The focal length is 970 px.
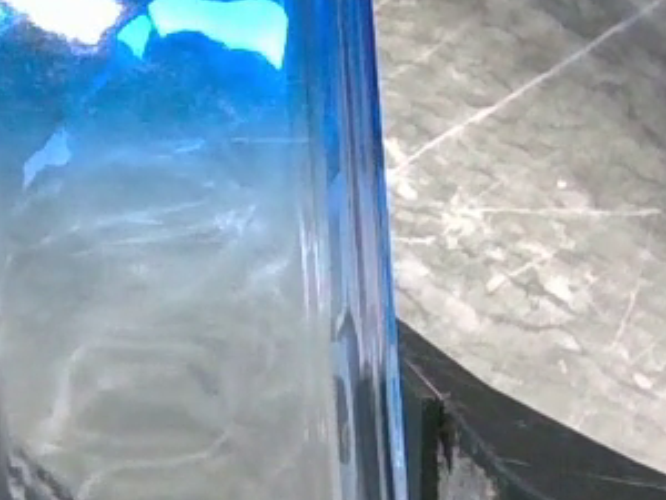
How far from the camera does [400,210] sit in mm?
490

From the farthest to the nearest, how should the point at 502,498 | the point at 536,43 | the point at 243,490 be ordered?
the point at 536,43
the point at 243,490
the point at 502,498

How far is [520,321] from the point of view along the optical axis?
48.8 cm

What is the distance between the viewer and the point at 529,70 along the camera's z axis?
0.489 m

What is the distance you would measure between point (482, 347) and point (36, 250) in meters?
0.403

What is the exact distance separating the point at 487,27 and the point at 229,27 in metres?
0.399

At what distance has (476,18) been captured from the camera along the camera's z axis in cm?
49.0

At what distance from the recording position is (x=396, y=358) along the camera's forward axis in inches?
4.50

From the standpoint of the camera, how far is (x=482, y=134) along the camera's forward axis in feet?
1.605

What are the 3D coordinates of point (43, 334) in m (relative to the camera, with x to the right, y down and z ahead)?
(-0.031, 0.009, 0.101)

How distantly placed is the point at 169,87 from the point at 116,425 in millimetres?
38

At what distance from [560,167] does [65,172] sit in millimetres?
409

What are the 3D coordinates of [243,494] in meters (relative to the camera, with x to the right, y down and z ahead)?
(-0.010, 0.025, 0.101)

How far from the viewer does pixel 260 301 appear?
0.345 ft

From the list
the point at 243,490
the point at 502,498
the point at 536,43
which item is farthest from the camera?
the point at 536,43

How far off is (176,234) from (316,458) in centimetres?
2.8

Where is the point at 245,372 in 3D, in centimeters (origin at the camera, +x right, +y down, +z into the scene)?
(-1.0, 1.3, 10.4)

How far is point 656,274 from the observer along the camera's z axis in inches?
19.17

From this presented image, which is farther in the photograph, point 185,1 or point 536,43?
point 536,43

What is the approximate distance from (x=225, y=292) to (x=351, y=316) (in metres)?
0.014

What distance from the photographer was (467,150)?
49.0cm

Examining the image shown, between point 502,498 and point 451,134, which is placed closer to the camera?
point 502,498

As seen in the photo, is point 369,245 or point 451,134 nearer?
point 369,245
